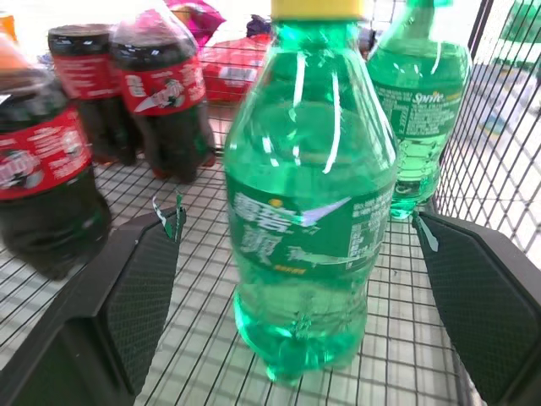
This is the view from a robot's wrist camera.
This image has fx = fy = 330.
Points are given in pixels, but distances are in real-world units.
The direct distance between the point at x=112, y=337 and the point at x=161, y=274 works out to 0.023 m.
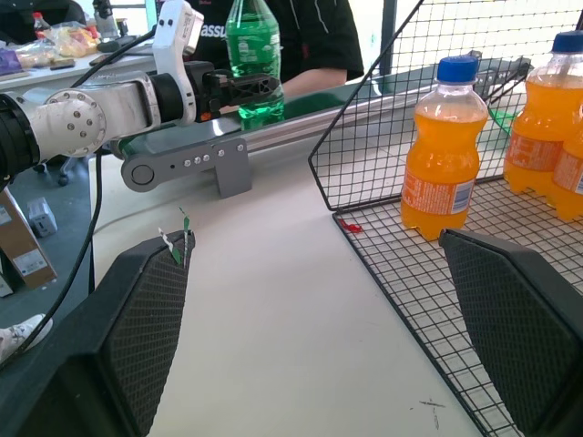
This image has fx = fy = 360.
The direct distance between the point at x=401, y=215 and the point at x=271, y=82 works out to 0.217 m.
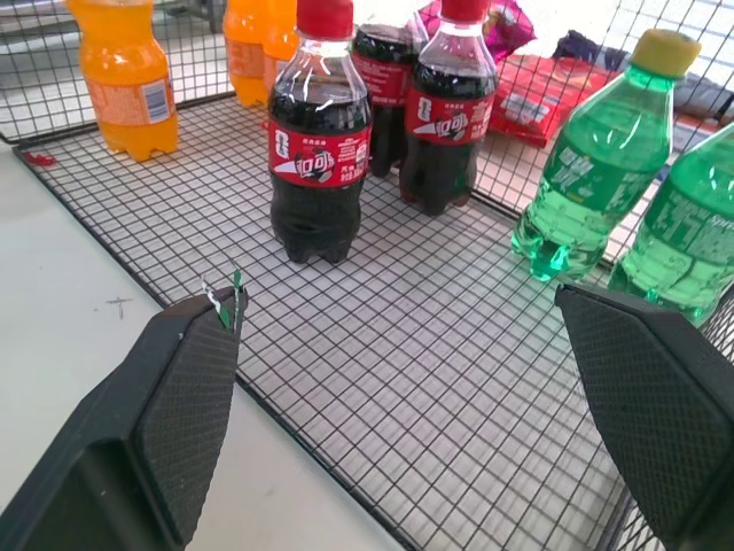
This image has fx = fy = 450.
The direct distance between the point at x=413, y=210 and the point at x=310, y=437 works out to 0.220 m.
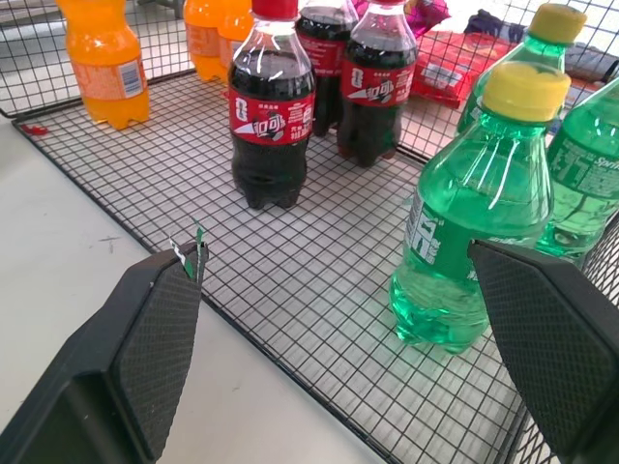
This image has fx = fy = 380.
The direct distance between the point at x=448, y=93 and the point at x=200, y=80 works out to 0.321 m.
